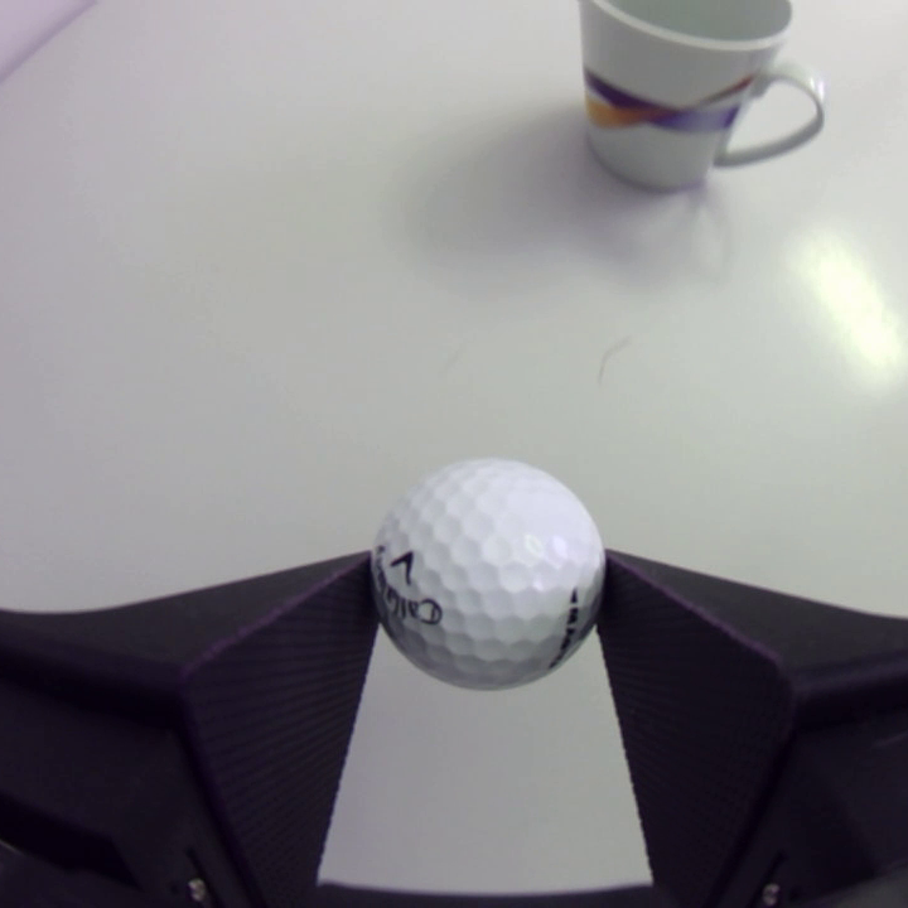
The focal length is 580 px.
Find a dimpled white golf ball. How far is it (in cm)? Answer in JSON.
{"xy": [489, 573], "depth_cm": 10.7}
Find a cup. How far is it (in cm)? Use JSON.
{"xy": [684, 88], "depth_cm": 16.4}
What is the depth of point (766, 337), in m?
0.220
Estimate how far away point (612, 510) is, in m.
0.213
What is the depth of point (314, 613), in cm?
9.0
